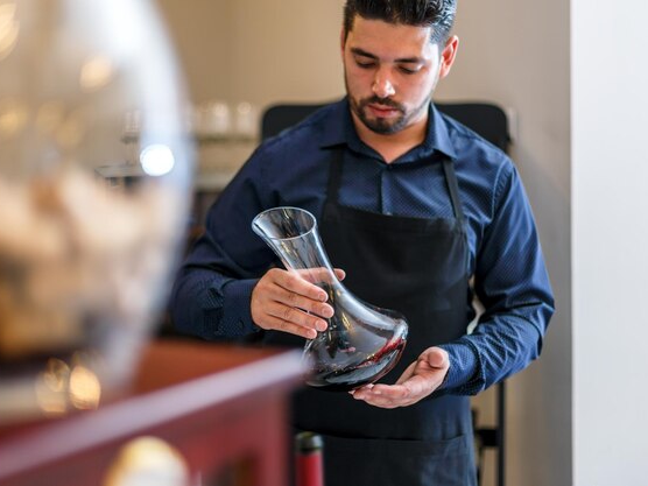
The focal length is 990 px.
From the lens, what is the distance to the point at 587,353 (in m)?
2.28

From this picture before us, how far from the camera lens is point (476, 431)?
2298 mm

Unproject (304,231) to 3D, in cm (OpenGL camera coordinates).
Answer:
(-3, 2, -133)

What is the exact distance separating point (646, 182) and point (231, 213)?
3.32 feet

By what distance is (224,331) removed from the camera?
5.51ft

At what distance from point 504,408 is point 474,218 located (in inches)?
27.3

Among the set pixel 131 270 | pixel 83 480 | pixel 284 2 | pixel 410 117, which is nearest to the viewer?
pixel 83 480

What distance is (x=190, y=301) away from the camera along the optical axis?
172 centimetres

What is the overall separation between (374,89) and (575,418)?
103 centimetres

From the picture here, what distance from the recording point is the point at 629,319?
2.27m

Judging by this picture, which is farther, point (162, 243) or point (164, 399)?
point (162, 243)

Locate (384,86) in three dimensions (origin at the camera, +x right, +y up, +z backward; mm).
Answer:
(101, 264, -1667)

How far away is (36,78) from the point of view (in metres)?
0.38

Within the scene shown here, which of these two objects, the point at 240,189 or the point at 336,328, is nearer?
the point at 336,328

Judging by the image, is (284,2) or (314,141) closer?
(314,141)

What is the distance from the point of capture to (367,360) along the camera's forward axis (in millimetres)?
1359

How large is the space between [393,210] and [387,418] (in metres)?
0.37

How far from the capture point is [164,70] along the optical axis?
17.0 inches

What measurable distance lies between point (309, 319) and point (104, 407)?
100 cm

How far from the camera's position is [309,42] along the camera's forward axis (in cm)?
314

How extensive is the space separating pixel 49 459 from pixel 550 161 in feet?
7.00

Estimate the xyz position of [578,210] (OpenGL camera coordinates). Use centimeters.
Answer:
(58, 7, -227)

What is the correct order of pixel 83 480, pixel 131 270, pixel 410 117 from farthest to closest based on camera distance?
pixel 410 117 → pixel 131 270 → pixel 83 480
